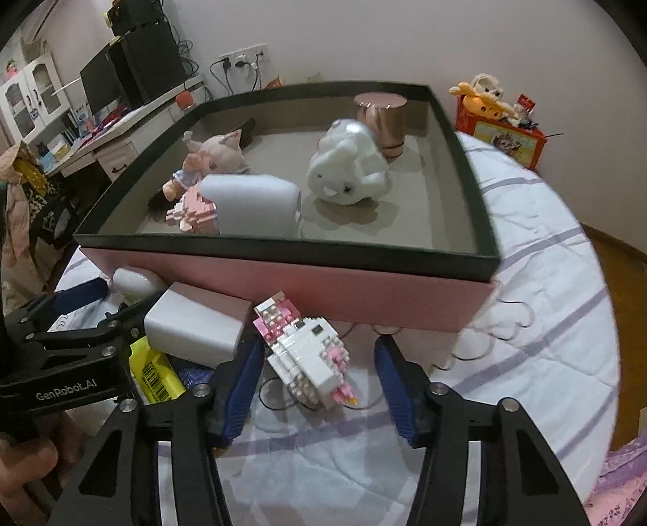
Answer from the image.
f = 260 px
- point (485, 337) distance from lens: 11.6 cm
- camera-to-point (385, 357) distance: 10.0 cm
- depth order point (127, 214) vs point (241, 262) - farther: point (127, 214)
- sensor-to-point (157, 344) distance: 10.7 cm
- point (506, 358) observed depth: 10.6 cm
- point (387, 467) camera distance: 8.7 cm
